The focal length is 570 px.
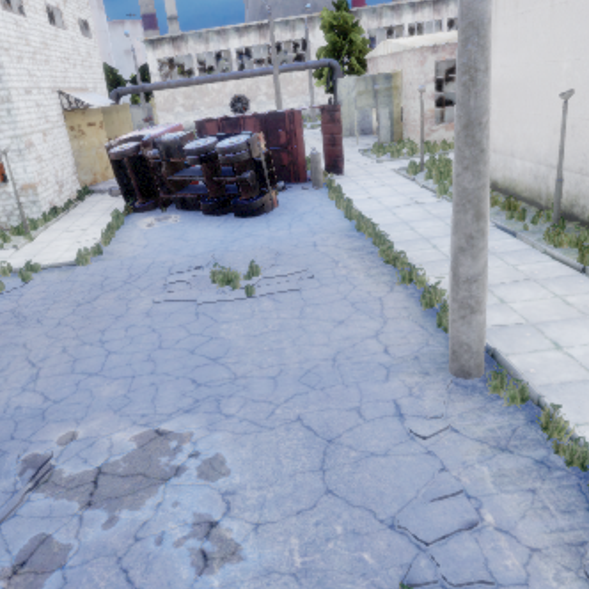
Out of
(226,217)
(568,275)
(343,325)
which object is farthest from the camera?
(226,217)

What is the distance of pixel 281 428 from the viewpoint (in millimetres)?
7810

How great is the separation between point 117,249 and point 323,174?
35.0ft

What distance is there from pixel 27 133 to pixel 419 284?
62.5ft

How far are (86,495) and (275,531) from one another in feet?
8.24

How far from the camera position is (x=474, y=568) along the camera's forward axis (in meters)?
5.32

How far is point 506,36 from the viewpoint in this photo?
60.0ft

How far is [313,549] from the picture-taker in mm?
5716

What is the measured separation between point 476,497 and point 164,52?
203 ft

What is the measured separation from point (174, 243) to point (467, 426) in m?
12.8

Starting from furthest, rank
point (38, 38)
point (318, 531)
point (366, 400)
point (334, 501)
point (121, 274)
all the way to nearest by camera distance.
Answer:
1. point (38, 38)
2. point (121, 274)
3. point (366, 400)
4. point (334, 501)
5. point (318, 531)

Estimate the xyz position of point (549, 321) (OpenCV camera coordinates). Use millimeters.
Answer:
(4359, 507, 10229)

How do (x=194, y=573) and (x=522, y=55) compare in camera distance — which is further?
(x=522, y=55)

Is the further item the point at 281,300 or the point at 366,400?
the point at 281,300

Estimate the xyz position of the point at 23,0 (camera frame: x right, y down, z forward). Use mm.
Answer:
(-12270, -13180, 25351)

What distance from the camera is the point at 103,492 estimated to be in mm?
6792

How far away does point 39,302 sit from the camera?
45.9 ft

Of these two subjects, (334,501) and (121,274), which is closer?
(334,501)

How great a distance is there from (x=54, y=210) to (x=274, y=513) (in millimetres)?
22284

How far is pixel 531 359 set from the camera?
29.7 ft

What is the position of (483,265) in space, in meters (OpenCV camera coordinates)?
(2.57, -0.38, 8.10)

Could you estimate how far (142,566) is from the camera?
5.63 metres

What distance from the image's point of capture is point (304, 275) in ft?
45.1
